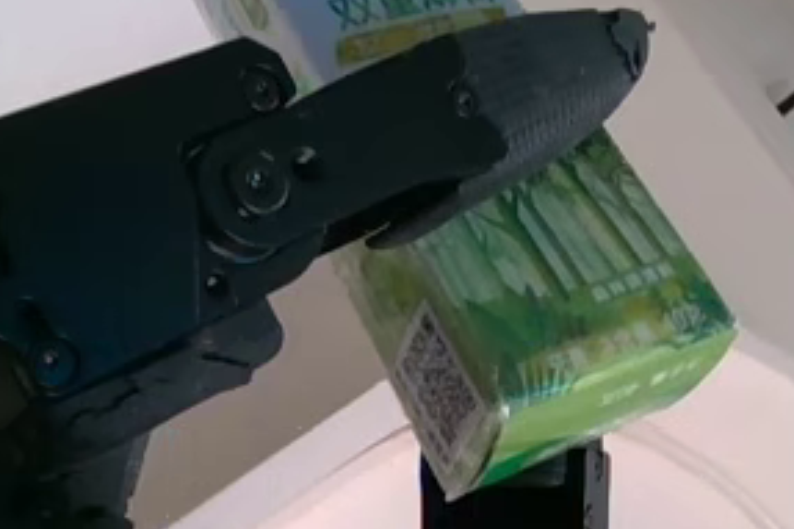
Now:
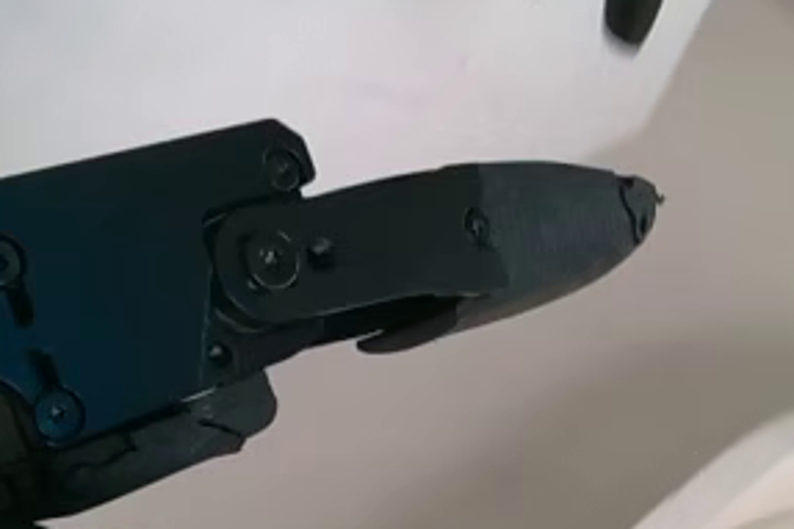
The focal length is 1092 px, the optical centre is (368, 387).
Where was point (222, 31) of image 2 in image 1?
out of view
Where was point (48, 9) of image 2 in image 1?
out of view
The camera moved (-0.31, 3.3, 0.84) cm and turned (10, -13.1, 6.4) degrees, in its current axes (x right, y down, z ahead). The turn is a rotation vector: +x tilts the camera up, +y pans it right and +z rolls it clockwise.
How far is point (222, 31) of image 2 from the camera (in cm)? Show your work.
In image 1: out of view, so can't triangulate
Depth by eye ≈ 45.9 cm
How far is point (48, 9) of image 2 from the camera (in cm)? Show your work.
In image 1: out of view, so can't triangulate
Depth by eye ≈ 39.0 cm
